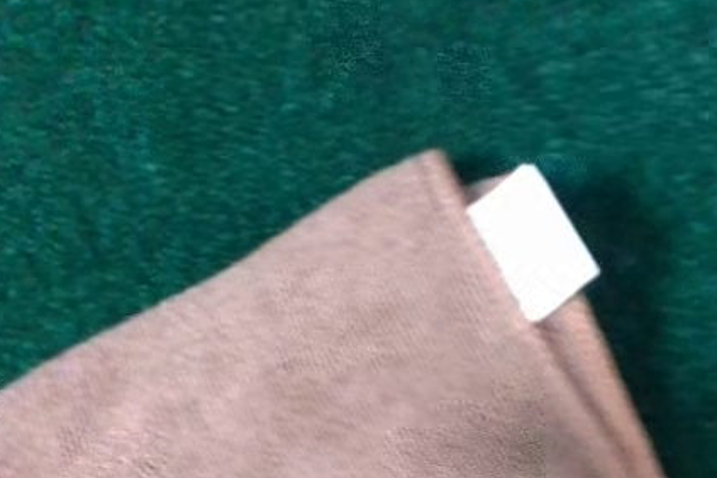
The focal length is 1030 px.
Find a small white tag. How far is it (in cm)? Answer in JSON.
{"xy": [546, 265], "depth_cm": 20.2}
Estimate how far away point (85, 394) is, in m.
0.221
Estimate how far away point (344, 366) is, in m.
0.211
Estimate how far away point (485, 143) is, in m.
0.238
